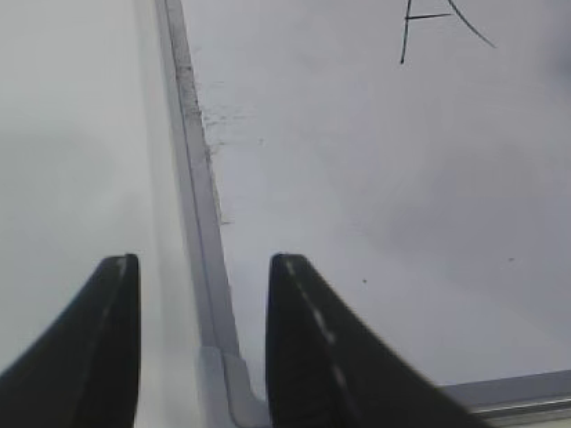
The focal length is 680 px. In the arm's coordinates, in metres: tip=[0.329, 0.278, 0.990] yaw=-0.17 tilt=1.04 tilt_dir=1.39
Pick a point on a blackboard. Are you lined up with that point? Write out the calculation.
Blackboard: at (212, 365)
Spot straight below the gripper: below the image
Error right in the image ≈ 0.012 m
Error up in the image ≈ 0.059 m
Image right, in the arm's axes = (cos(yaw), sin(yaw)) = (cos(-0.17), sin(-0.17)) = (0.986, -0.169)
Image up, in the arm's axes = (-sin(yaw), cos(yaw)) = (0.169, 0.986)
Move = error right × image right + error up × image up = 0.012 × (0.986, -0.169) + 0.059 × (0.169, 0.986) = (0.022, 0.056) m
Goal = tip + move = (0.329, 0.278) + (0.022, 0.056) = (0.351, 0.334) m
Length of the move = √(0.022² + 0.056²) = 0.060 m
Lined up (within 0.02 m)? 0.060 ≥ 0.02, so no
